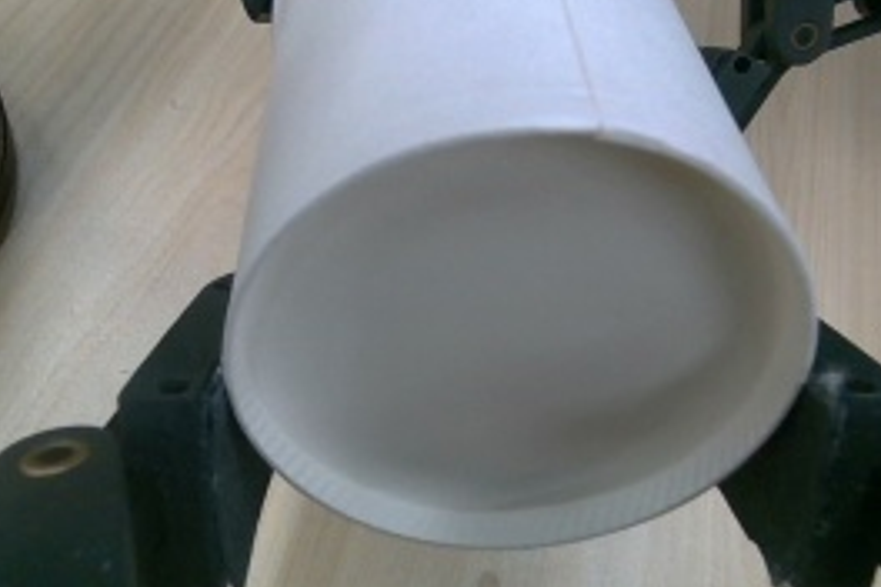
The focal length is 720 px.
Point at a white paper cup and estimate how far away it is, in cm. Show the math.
Position in the image: (525, 321)
Endpoints: (251, 208), (775, 208)
Size in pixels = 775 - 251 = 524 px
Actual size ≈ 4.8 cm
Distance from the camera = focal length · actual size / size in pixels = 720 · 4.8 / 524 = 6.6 cm
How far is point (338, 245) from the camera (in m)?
0.067
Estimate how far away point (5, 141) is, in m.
0.186
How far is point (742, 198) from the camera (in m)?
0.063
